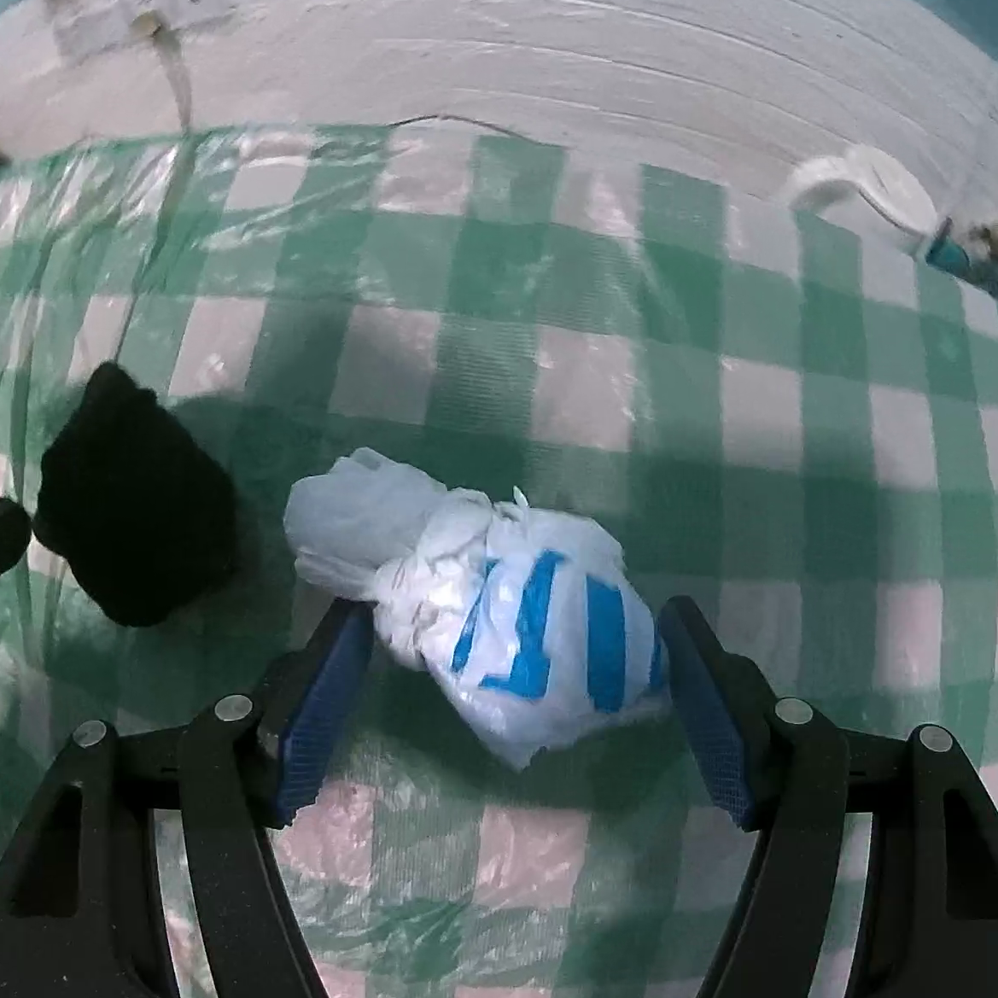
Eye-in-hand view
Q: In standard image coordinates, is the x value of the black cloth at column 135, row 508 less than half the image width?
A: Yes
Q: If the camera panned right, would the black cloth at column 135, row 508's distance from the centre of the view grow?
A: Yes
